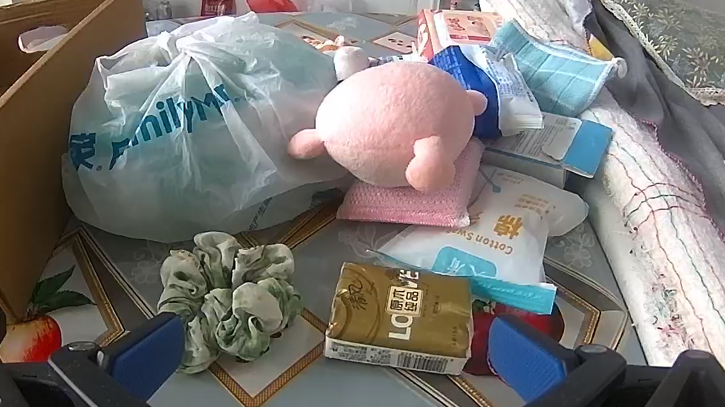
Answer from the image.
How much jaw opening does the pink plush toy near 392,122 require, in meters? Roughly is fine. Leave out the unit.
0.08
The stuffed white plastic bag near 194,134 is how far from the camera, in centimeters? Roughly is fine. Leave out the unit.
27
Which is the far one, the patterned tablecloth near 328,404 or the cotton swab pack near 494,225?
cotton swab pack
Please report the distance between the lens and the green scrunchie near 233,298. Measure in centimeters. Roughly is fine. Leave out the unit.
23
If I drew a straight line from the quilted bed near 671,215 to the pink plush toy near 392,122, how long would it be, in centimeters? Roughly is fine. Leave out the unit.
20
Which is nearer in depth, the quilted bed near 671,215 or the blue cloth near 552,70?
quilted bed
